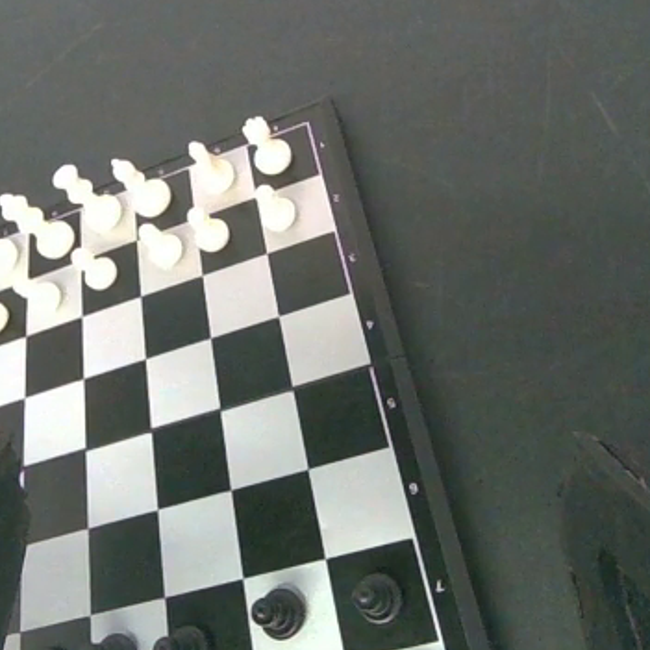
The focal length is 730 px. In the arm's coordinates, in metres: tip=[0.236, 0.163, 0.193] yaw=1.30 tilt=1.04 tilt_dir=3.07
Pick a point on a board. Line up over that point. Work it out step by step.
Board: at (213, 415)
Where the gripper would land: (467, 595)
Gap right in the image ≈ -0.092 m
Gap up in the image ≈ 0.068 m
Image right, in the arm's axes = (cos(yaw), sin(yaw)) = (cos(1.30), sin(1.30)) = (0.267, 0.964)
Image up, in the arm's axes = (-sin(yaw), cos(yaw)) = (-0.964, 0.267)
Move = gap right * image right + gap up * image up = -0.092 * (0.267, 0.964) + 0.068 * (-0.964, 0.267) = (-0.090, -0.071) m
New position = tip + move = (0.236, 0.163) + (-0.090, -0.071) = (0.146, 0.092) m
Distance to move = sqrt((-0.090)^2 + (-0.071)^2) = 0.115 m
Lined up before moving (within 0.02 m)? 0.115 >= 0.02, so no
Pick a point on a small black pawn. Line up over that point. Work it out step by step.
Small black pawn: at (193, 643)
Where the gripper would land: (467, 595)
Gap right in the image ≈ -0.093 m
Gap up in the image ≈ -0.012 m
Image right, in the arm's axes = (cos(yaw), sin(yaw)) = (cos(1.30), sin(1.30)) = (0.267, 0.964)
Image up, in the arm's axes = (-sin(yaw), cos(yaw)) = (-0.964, 0.267)
Move = gap right * image right + gap up * image up = -0.093 * (0.267, 0.964) + (-0.012) * (-0.964, 0.267) = (-0.013, -0.093) m
New position = tip + move = (0.236, 0.163) + (-0.013, -0.093) = (0.223, 0.070) m
Distance to move = sqrt((-0.013)^2 + (-0.093)^2) = 0.094 m
Lined up before moving (within 0.02 m)? 0.094 >= 0.02, so no
